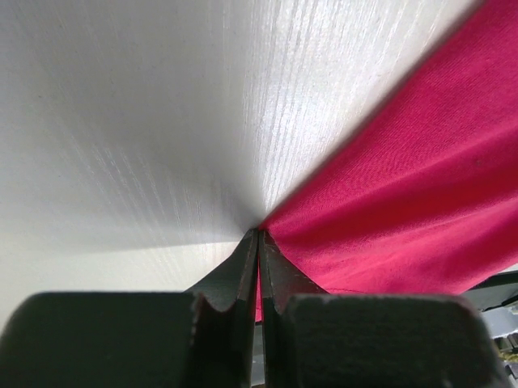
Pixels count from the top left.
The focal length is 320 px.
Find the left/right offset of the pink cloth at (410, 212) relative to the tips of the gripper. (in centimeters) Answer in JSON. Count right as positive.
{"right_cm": 6.3}
